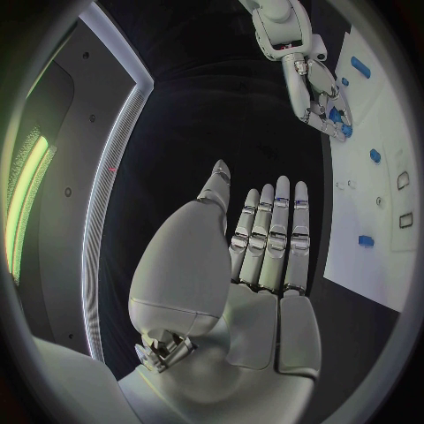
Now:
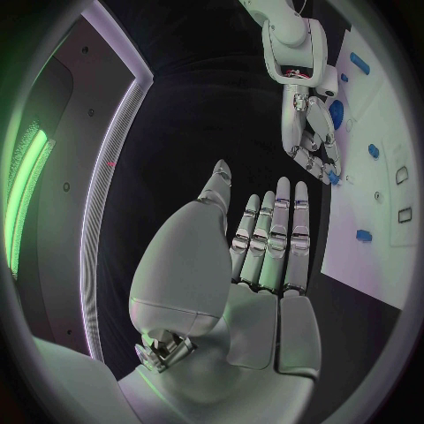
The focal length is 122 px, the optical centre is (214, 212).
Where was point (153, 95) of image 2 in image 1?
[154, 101]
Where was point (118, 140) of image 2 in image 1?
[120, 145]
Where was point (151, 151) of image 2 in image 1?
[152, 156]
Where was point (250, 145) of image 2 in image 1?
[251, 150]
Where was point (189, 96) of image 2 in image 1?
[190, 102]
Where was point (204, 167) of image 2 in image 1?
[205, 172]
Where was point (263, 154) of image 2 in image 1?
[264, 158]
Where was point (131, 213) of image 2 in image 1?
[132, 218]
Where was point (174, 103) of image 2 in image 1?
[175, 109]
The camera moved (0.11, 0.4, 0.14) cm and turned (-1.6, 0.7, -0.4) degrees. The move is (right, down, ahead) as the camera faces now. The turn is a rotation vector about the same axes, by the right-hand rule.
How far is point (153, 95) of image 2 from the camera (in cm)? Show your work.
In image 1: (154, 101)
Lens distortion: too large to triangulate
Depth ≈ 98.4 cm
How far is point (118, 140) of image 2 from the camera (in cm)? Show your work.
In image 1: (120, 145)
Lens distortion: too large to triangulate
Depth ≈ 92.8 cm
